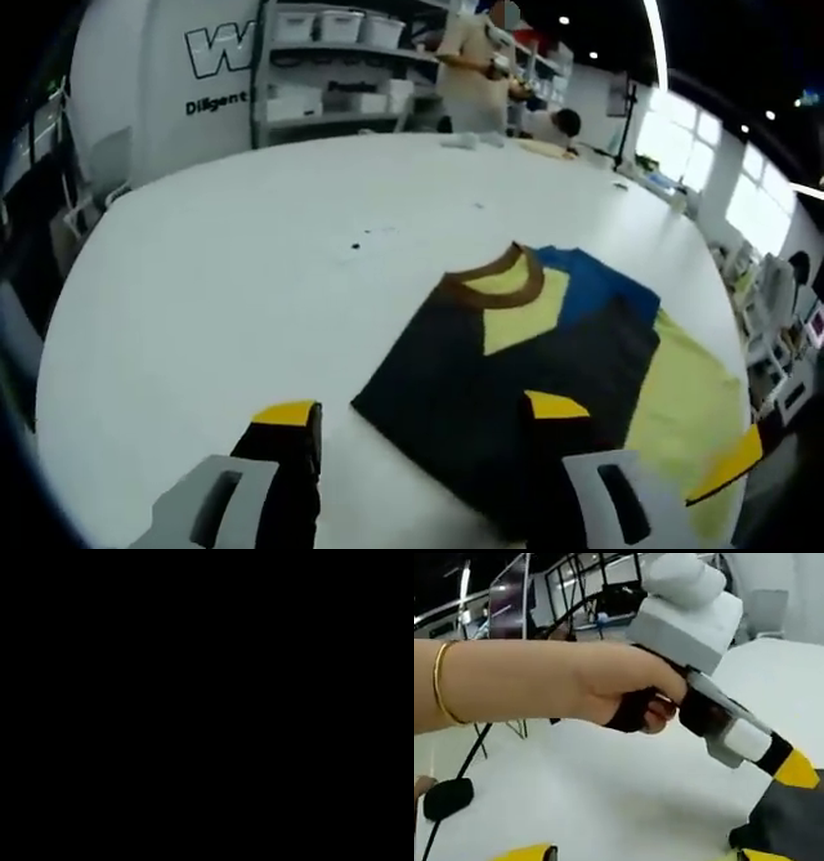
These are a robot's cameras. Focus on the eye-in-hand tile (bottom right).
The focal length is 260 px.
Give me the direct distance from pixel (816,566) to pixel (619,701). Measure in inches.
roughly 102.4 in
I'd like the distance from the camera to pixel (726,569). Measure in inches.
roughly 80.5 in
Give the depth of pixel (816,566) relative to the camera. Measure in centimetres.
roughly 161.9 cm
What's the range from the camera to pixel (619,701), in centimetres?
roughly 18.6 cm
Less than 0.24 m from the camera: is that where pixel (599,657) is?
yep
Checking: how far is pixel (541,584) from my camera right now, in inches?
roughly 222.1 in
